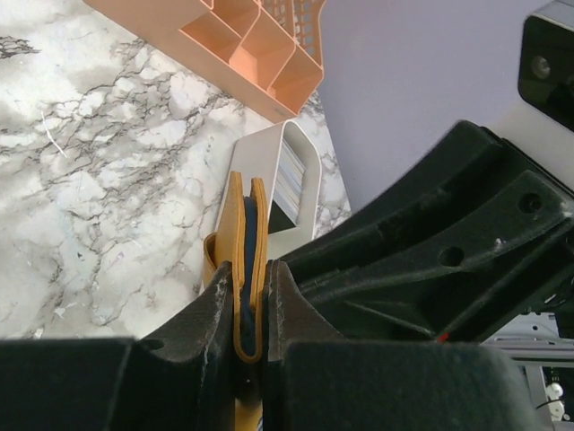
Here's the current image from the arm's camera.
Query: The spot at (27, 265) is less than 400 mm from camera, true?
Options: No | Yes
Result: Yes
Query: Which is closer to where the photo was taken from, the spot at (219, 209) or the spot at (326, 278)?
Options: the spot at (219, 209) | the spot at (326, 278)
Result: the spot at (326, 278)
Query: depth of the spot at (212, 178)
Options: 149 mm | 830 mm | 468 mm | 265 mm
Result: 468 mm
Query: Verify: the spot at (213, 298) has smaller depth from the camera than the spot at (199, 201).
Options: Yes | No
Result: Yes
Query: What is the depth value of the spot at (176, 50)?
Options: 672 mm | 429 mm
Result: 429 mm
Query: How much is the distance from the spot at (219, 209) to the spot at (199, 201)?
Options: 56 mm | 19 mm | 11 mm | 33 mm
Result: 33 mm
